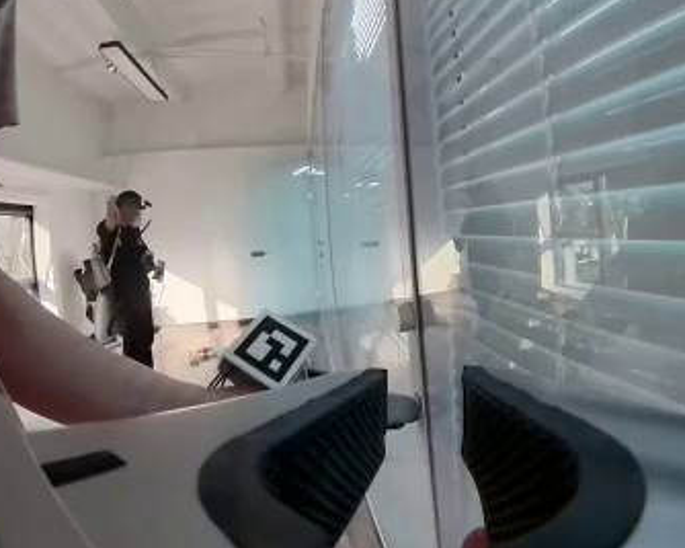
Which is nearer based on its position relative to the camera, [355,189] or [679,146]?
[679,146]

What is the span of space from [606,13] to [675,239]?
10.5cm

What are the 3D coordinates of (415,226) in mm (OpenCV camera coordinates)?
(70, -46, 297)

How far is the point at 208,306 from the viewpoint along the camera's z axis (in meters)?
4.35

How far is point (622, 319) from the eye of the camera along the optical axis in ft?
0.34

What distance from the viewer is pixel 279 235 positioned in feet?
14.37

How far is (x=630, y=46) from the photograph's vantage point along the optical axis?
67mm

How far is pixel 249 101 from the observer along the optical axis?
13.693 ft

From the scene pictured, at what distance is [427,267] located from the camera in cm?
29.4

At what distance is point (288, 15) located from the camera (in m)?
2.62

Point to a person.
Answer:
(130, 271)

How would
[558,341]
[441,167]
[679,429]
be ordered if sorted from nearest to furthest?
[679,429]
[558,341]
[441,167]

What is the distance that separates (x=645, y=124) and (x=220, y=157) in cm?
479.5

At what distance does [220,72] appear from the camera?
12.342ft

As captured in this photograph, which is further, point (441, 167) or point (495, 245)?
point (441, 167)

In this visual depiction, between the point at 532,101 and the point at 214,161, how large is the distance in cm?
473.3

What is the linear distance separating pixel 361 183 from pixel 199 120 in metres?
4.58

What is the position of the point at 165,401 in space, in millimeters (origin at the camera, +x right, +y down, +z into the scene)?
(-154, 110, 260)
